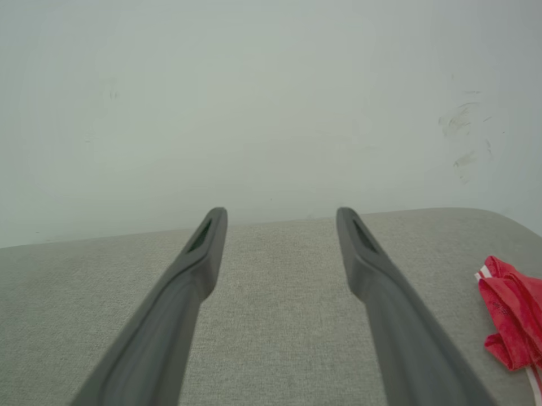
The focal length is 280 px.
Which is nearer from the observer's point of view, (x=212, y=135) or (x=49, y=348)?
(x=49, y=348)

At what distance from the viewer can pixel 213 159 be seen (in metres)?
0.639

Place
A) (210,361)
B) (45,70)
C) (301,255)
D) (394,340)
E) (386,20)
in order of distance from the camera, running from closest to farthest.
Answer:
(394,340) → (210,361) → (301,255) → (386,20) → (45,70)

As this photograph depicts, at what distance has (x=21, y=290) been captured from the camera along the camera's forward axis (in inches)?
14.86

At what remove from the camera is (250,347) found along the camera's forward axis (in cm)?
24.4

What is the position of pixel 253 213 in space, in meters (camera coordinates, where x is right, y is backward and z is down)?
(-0.044, -0.682, 0.027)

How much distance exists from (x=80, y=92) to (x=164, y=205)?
0.311 meters

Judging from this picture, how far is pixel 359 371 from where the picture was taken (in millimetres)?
213

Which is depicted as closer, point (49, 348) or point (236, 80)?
point (49, 348)

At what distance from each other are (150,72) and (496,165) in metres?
0.780

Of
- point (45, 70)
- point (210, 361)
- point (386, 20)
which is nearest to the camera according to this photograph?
point (210, 361)

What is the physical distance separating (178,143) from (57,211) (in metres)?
0.413

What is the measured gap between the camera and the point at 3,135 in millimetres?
667

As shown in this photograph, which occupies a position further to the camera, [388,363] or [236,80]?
[236,80]

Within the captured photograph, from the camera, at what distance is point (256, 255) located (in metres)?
0.380

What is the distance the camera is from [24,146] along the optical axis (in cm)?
67.5

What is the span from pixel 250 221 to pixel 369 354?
1.608 ft

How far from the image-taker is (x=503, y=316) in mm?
211

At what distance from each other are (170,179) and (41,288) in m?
0.352

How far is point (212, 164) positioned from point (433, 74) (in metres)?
0.504

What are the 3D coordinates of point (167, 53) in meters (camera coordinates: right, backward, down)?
(-0.212, -0.561, -0.307)

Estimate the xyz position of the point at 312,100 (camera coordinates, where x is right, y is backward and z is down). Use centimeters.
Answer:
(8.6, -57.1, -21.6)

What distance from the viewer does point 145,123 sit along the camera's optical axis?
2.039 feet
